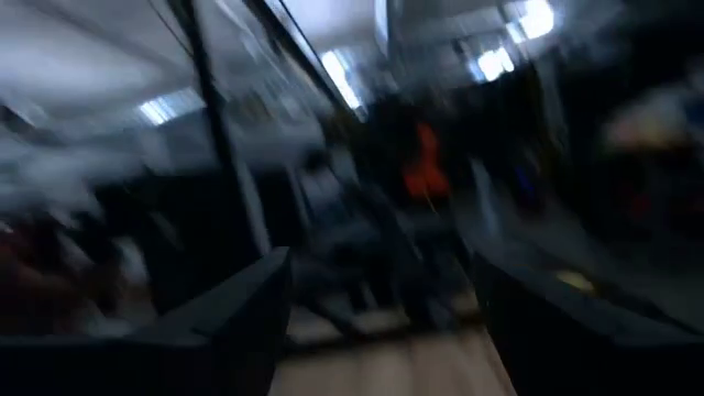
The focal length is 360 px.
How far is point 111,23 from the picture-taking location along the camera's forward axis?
69.99 inches

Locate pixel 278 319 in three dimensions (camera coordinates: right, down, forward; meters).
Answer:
(-0.019, 0.030, 0.089)

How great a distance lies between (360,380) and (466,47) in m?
2.535

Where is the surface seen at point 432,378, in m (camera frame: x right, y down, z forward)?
(0.134, 0.303, 0.599)

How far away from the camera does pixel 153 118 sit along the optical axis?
7.050 feet

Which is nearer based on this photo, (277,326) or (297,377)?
(277,326)

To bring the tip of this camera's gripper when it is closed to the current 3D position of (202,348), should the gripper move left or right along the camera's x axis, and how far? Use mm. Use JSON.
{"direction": "left", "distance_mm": 34}

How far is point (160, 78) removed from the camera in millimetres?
2026

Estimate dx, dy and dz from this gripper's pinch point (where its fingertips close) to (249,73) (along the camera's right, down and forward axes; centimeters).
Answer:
(-68.7, -83.6, 218.1)

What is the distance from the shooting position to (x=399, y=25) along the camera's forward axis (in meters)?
2.535

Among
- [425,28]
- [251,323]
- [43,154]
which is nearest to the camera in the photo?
[251,323]

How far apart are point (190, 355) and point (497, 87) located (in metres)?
2.914

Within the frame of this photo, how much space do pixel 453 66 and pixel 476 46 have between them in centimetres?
22.0

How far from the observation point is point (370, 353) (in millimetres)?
717

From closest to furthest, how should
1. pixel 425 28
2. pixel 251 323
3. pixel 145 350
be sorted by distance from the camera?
pixel 145 350, pixel 251 323, pixel 425 28

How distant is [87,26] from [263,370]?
2.346 m

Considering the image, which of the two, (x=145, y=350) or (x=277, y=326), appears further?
(x=277, y=326)

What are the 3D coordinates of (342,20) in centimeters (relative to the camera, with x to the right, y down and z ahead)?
(-7.1, -112.9, 223.0)

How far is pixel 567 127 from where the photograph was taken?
2.542 metres

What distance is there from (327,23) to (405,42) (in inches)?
25.08

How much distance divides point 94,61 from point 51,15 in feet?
0.802

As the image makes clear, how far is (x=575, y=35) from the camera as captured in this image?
2.485m

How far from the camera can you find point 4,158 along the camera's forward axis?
207.1cm

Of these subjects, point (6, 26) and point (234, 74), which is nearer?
point (6, 26)

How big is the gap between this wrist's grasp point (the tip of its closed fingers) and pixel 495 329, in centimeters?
3.5

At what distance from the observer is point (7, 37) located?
67.11 inches

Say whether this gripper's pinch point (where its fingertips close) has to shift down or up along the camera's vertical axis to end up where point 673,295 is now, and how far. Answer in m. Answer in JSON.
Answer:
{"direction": "down", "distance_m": 0.514}
